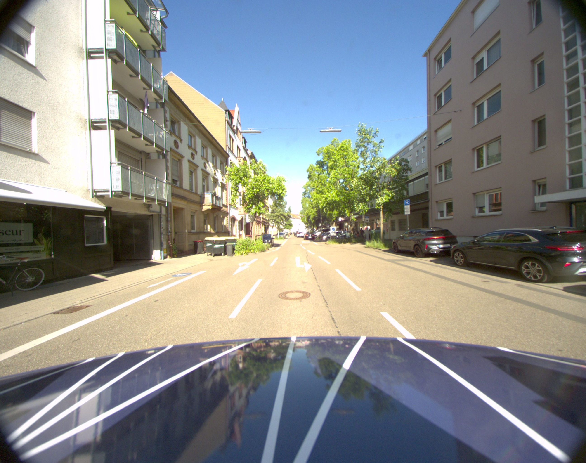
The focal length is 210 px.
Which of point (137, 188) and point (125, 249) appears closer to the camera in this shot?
point (137, 188)

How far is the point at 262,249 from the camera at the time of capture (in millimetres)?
17202

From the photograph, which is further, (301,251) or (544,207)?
(301,251)

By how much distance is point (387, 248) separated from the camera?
16636 mm

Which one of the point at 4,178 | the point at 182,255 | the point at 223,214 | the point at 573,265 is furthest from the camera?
the point at 223,214

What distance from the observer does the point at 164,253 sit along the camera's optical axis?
1280cm

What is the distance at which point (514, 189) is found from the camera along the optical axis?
33.6ft

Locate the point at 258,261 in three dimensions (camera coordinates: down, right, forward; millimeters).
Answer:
(1640, -2136, 12390)

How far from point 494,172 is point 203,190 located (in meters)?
20.6

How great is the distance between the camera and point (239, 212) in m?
29.5

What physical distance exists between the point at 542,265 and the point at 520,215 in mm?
6669

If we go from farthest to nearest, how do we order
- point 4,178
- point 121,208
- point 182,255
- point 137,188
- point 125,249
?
point 182,255
point 125,249
point 121,208
point 137,188
point 4,178

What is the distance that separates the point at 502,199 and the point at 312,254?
1086 cm

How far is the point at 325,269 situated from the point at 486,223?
10371mm

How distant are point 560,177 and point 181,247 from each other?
2062 centimetres

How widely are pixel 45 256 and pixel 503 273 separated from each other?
1582 cm

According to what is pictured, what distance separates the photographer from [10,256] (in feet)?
23.4

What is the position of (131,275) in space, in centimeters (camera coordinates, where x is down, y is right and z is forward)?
(178, -693, 876)

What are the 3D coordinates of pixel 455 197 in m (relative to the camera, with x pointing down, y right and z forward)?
(-2.47, 11.03, 14.10)

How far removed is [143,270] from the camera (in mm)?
9908

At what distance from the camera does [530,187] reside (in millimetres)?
9586

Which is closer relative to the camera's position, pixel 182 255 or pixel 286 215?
pixel 182 255

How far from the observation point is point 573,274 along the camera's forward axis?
501 cm
